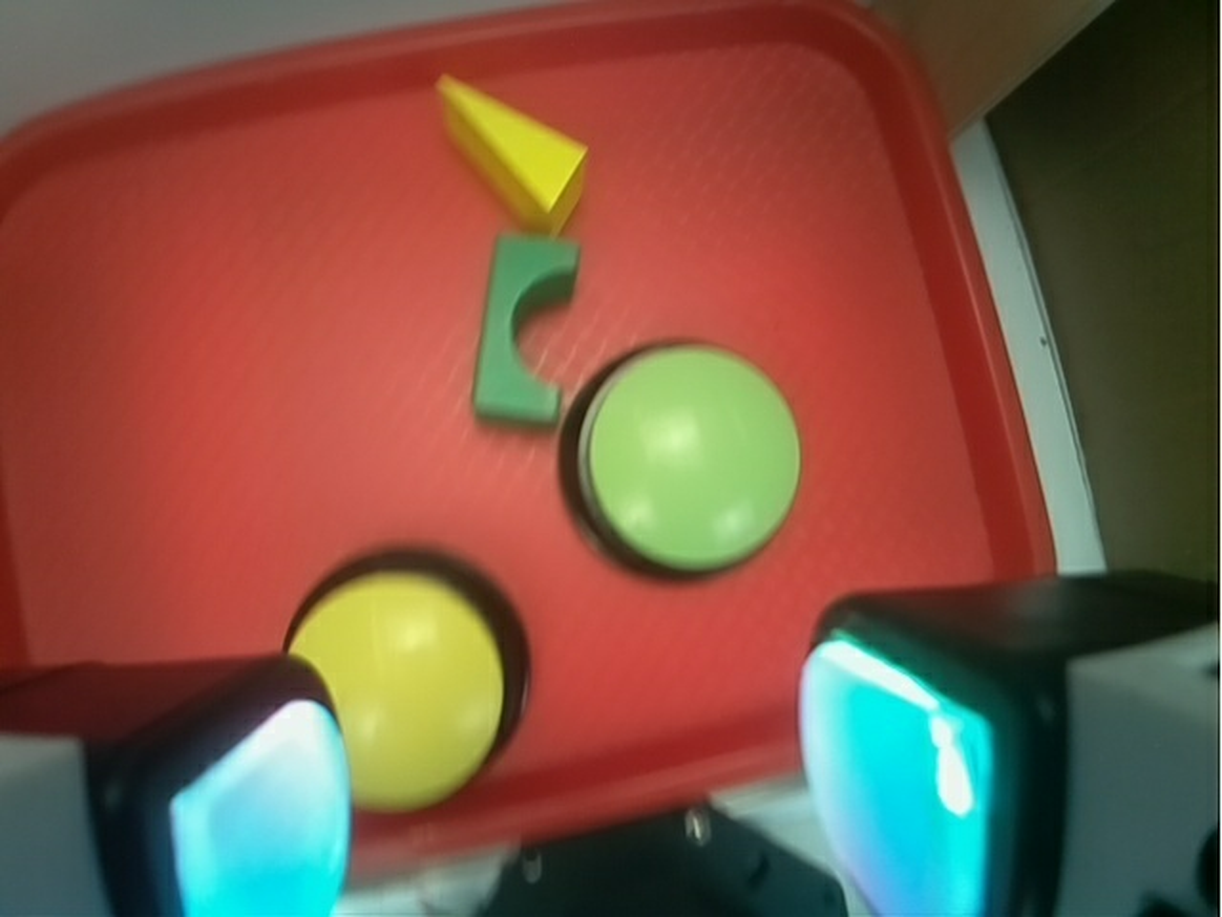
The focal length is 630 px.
A vertical line starts at the photo's centre and slides sideways. To cross the red tray seen at [249, 247] before reaching a side edge, which way should it slide, right or left? Left.
If pixel rows were numbered from the bottom of the photo upward, which of the yellow wedge block seen at [527, 161] or the pale green button seen at [690, 434] would sit on a higher-numbered row? The yellow wedge block.
